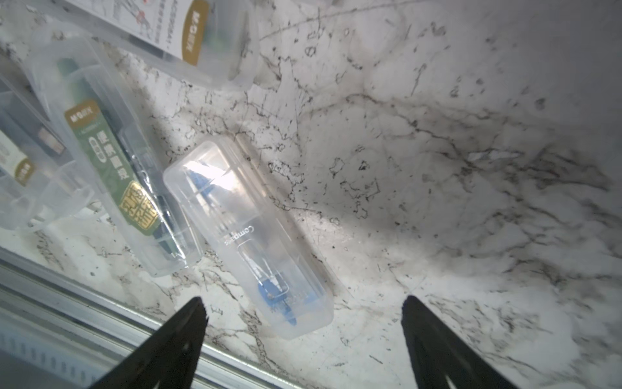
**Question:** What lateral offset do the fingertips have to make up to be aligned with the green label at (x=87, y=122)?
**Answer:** Left by 115 millimetres.

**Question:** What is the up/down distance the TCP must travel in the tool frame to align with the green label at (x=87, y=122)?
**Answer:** Up by 66 millimetres.

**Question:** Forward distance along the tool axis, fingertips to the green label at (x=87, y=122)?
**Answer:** 54 millimetres.

